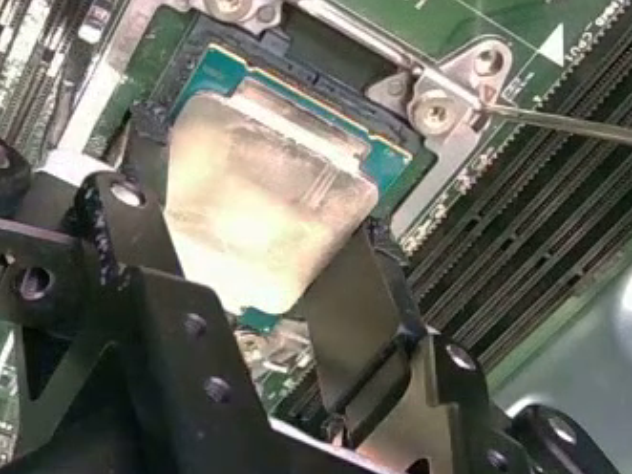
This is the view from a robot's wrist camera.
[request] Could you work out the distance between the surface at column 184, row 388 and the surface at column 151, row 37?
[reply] About 86 millimeters
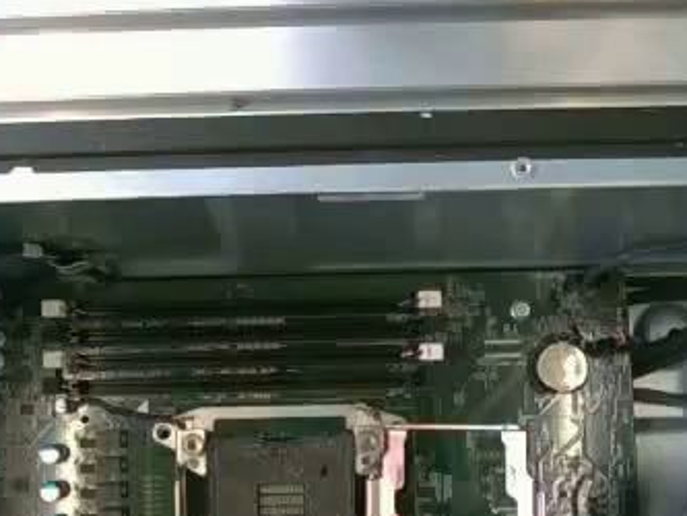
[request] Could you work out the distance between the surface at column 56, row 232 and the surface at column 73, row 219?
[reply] About 20 millimeters
